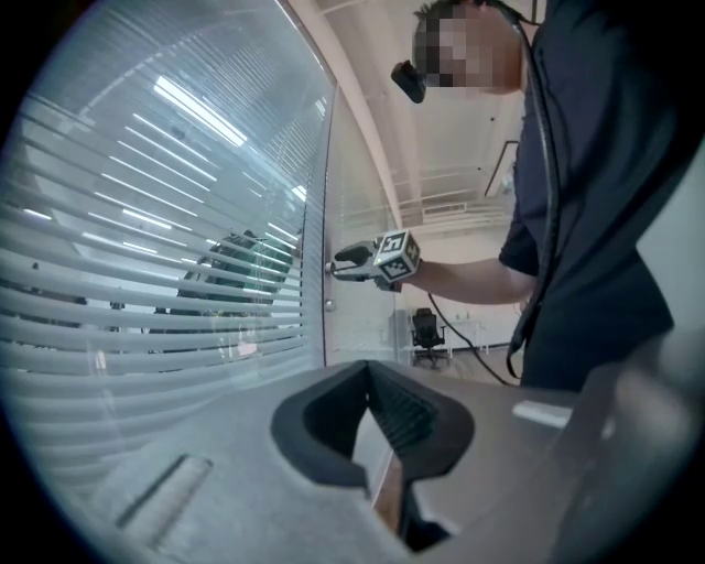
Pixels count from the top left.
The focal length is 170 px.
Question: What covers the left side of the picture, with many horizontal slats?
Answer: It is a set of window blinds behind glass.

Question: How far does the spot at (308, 268) sit from the office chair at (424, 327) (feet)? Leave out the unit.
Answer: 10.3

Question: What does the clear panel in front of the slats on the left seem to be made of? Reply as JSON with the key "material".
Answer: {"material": "glass"}

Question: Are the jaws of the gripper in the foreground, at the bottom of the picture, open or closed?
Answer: Closed, with the tips together

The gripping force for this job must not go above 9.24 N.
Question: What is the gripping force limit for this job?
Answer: The gripping force limit is 9.24 N.

